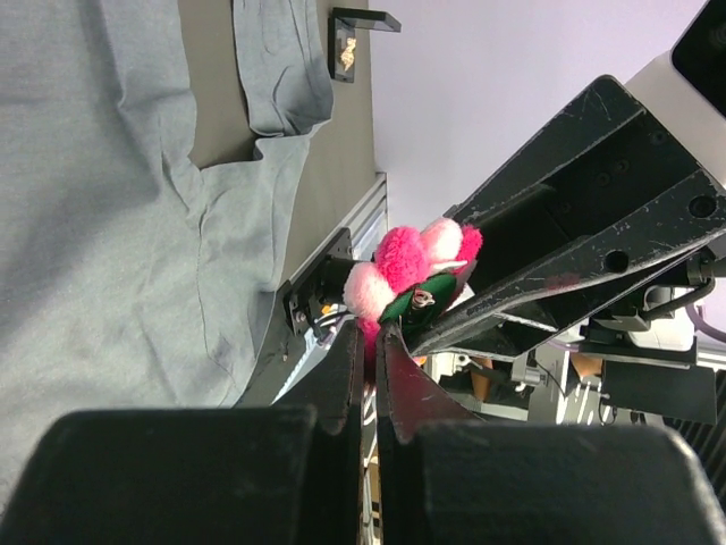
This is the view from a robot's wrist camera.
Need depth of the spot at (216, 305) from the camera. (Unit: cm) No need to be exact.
~39 centimetres
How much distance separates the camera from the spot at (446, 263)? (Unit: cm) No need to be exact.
~14 centimetres
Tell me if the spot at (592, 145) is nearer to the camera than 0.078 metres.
no
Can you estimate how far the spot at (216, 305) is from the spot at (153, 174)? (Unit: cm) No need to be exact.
~15 centimetres
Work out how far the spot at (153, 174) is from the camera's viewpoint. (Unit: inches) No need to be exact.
~11 inches
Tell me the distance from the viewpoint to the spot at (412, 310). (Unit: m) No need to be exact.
~0.14 metres
